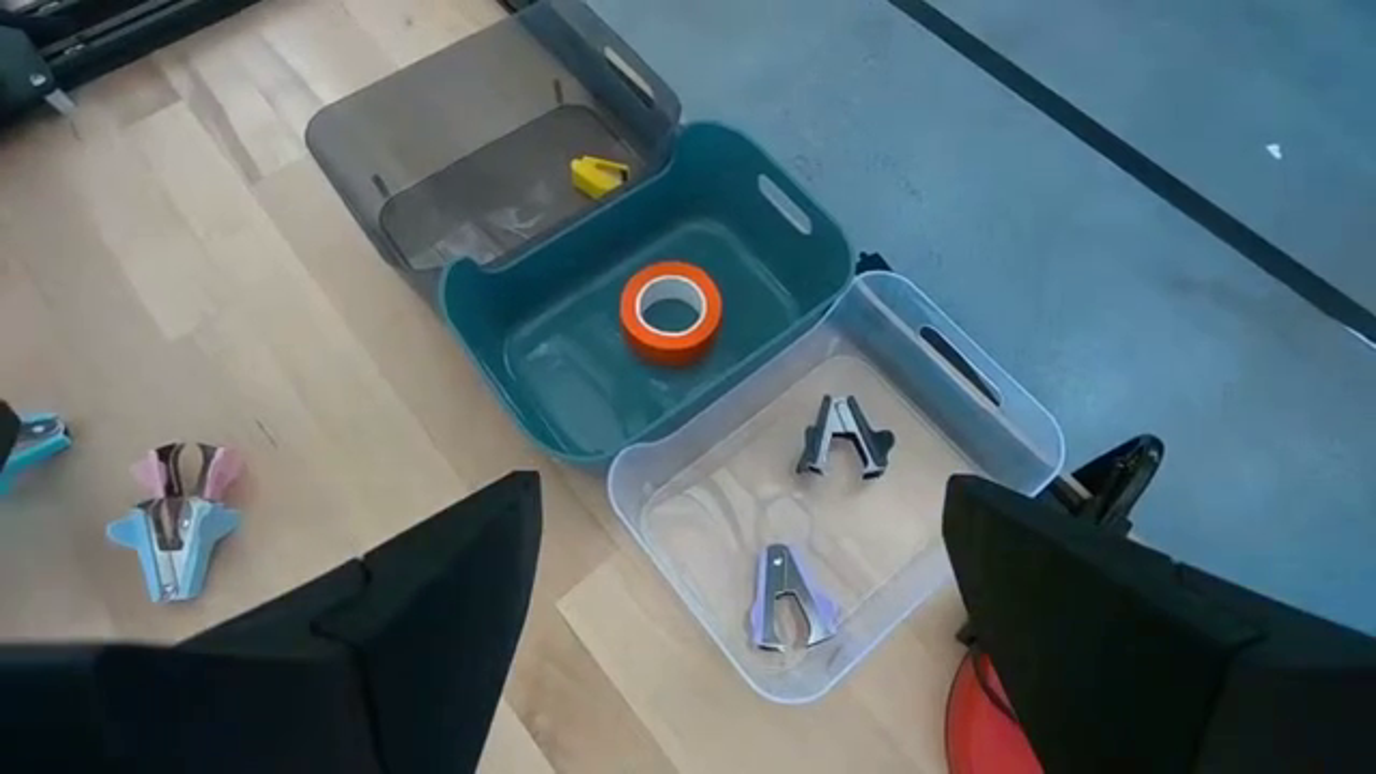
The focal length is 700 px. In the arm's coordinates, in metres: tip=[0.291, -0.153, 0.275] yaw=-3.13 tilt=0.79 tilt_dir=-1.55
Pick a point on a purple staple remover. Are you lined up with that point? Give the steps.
Purple staple remover: at (781, 581)
Where the gripper would land if it went straight down: (707, 644)
Error right in the picture ≈ 0.039 m
Error up in the picture ≈ 0.032 m
Picture right, in the arm's axes = (cos(yaw), sin(yaw)) = (cos(-3.13), sin(-3.13)) = (-1.000, -0.012)
Picture up, in the arm's axes = (-sin(yaw), cos(yaw)) = (0.012, -1.000)
Move = error right * picture right + error up * picture up = 0.039 * (-1.000, -0.012) + 0.032 * (0.012, -1.000) = (-0.039, -0.032) m
Target = tip + move = (0.291, -0.153) + (-0.039, -0.032) = (0.252, -0.185) m
Length of the move = sqrt((-0.039)^2 + (-0.032)^2) = 0.050 m
Lined up (within 0.02 m)? 0.050 >= 0.02, so no
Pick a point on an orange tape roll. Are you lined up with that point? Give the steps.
Orange tape roll: at (671, 280)
Where the gripper would land if it went straight down: (707, 644)
Error right in the picture ≈ -0.021 m
Error up in the picture ≈ 0.210 m
Picture right, in the arm's axes = (cos(yaw), sin(yaw)) = (cos(-3.13), sin(-3.13)) = (-1.000, -0.012)
Picture up, in the arm's axes = (-sin(yaw), cos(yaw)) = (0.012, -1.000)
Move = error right * picture right + error up * picture up = -0.021 * (-1.000, -0.012) + 0.210 * (0.012, -1.000) = (0.024, -0.210) m
Target = tip + move = (0.291, -0.153) + (0.024, -0.210) = (0.315, -0.363) m
Length of the move = sqrt(0.024^2 + (-0.210)^2) = 0.211 m
Lined up (within 0.02 m)? 0.211 >= 0.02, so no
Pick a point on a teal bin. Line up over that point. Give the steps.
Teal bin: at (723, 216)
Where the gripper would land if it went straight down: (707, 644)
Error right in the picture ≈ 0.012 m
Error up in the picture ≈ 0.265 m
Picture right, in the arm's axes = (cos(yaw), sin(yaw)) = (cos(-3.13), sin(-3.13)) = (-1.000, -0.012)
Picture up, in the arm's axes = (-sin(yaw), cos(yaw)) = (0.012, -1.000)
Move = error right * picture right + error up * picture up = 0.012 * (-1.000, -0.012) + 0.265 * (0.012, -1.000) = (-0.009, -0.265) m
Target = tip + move = (0.291, -0.153) + (-0.009, -0.265) = (0.282, -0.418) m
Length of the move = sqrt((-0.009)^2 + (-0.265)^2) = 0.265 m
Lined up already (within 0.02 m)? 0.265 >= 0.02, so no
